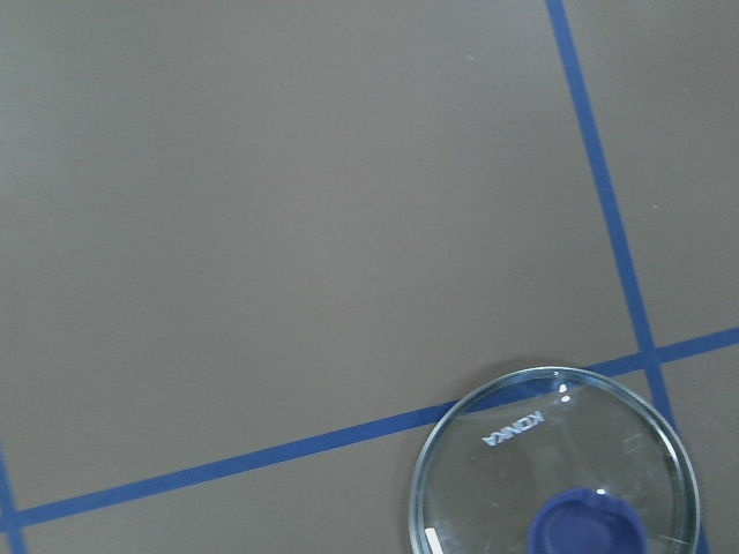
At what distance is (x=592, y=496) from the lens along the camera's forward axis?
31.7 centimetres

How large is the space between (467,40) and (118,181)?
0.754ft

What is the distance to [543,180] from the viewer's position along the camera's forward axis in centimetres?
33.0

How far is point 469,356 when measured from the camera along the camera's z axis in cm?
32.8

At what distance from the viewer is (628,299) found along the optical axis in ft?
1.084

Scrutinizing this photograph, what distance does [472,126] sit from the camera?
32.9cm

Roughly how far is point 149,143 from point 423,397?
22.7 centimetres

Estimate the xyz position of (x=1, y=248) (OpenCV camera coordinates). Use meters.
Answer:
(-0.223, -0.019, 0.324)

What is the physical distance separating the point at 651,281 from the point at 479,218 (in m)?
0.113

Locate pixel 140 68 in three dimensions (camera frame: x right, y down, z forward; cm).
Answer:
(-13.9, -12.8, 32.5)

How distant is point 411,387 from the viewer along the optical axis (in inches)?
12.89

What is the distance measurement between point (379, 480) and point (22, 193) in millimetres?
278

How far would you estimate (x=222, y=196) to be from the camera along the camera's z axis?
326 mm

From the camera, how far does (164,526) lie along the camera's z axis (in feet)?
1.065

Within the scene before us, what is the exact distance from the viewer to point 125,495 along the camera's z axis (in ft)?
1.064

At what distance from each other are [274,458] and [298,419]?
0.028m

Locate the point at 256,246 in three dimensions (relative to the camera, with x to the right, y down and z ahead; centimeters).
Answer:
(-6.9, -2.0, 32.6)

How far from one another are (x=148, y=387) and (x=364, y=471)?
141 millimetres
